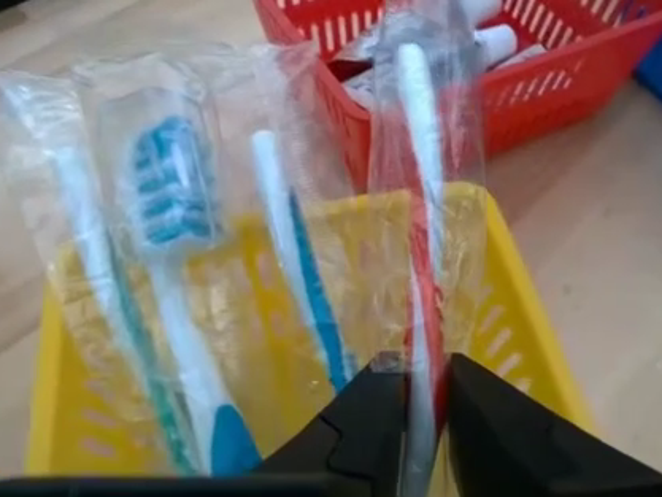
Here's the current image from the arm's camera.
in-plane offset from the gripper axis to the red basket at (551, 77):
53mm right and 65mm up
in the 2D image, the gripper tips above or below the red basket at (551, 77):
below
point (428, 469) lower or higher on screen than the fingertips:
lower
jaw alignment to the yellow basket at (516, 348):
22mm right and 1mm up
